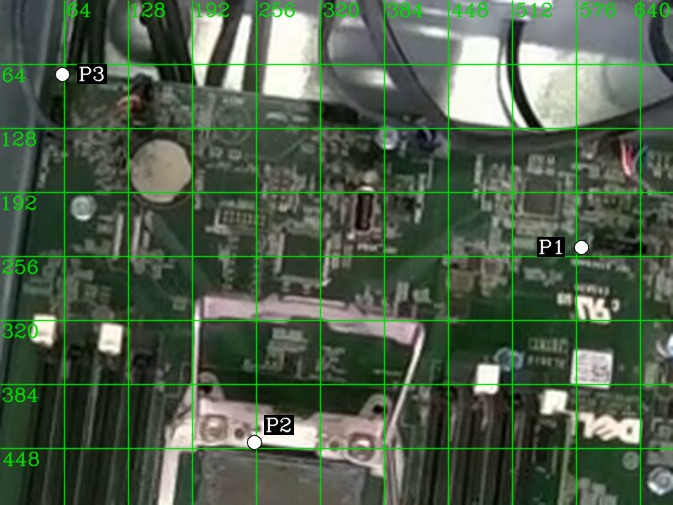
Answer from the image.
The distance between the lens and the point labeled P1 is 31.1 centimetres.
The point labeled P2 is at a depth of 29.2 centimetres.
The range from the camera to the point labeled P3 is 30.3 centimetres.
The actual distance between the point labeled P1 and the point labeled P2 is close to 12.2 centimetres.
